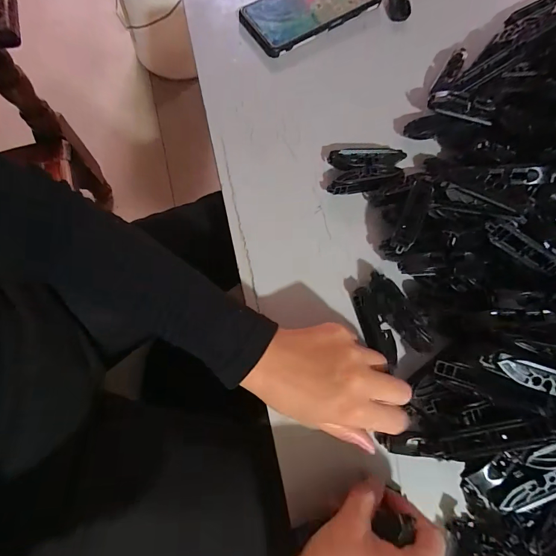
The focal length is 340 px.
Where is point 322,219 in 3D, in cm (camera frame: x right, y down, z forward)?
(4.5, -6.0, 35.3)

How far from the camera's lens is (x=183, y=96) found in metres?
1.017

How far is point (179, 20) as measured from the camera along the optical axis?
83.9 centimetres

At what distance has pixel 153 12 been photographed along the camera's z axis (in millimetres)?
863

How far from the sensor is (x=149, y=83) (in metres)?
1.167

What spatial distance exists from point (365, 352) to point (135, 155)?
112.8 cm

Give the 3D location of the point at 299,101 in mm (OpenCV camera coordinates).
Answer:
(25, -209, 403)

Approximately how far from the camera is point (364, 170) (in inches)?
13.99

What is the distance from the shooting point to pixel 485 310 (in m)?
0.293

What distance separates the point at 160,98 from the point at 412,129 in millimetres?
1019

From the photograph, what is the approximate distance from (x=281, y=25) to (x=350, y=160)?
0.201m

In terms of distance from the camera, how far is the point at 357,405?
0.242 meters

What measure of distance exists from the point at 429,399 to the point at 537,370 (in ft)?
0.259

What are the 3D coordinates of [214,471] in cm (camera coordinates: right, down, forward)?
(-7.9, 23.6, 40.9)

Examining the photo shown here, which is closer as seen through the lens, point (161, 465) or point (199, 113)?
point (161, 465)

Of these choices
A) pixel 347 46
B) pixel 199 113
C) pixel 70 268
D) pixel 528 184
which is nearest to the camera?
pixel 70 268

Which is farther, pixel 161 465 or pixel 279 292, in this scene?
pixel 161 465

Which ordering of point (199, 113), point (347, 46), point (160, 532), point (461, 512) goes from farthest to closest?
point (199, 113) > point (347, 46) > point (160, 532) > point (461, 512)

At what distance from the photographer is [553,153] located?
32.4 cm

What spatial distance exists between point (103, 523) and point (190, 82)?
1112mm

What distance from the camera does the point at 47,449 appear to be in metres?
0.316

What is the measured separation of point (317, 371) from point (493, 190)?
23.4cm

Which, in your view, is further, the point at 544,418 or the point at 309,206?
the point at 309,206
